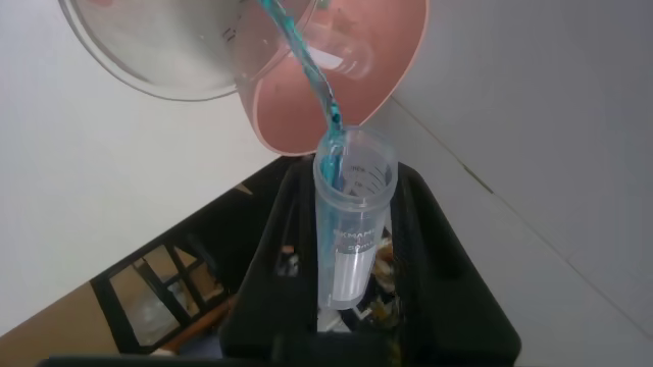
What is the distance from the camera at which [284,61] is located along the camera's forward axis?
283mm

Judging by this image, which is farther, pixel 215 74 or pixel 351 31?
pixel 351 31

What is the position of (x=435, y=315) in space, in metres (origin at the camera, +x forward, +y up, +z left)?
(0.070, -0.027, -0.024)

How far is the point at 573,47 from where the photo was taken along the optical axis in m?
0.23

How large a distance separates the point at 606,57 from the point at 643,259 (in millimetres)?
180

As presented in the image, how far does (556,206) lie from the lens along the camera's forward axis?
32.2cm

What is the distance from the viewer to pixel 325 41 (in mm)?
280

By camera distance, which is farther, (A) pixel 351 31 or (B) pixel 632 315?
(B) pixel 632 315

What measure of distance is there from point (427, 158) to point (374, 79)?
0.20 m

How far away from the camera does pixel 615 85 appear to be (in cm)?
22.0

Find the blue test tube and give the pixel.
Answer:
[350, 220]

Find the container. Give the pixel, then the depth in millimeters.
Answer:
[184,46], 219 millimeters

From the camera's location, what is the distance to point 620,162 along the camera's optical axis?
247 millimetres

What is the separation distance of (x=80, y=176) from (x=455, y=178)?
0.40m

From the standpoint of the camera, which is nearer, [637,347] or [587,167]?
[587,167]

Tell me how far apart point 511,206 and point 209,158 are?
333mm

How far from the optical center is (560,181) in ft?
0.99

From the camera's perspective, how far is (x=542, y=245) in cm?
36.8

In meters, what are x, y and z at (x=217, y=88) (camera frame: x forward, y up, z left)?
(0.264, 0.079, 0.085)
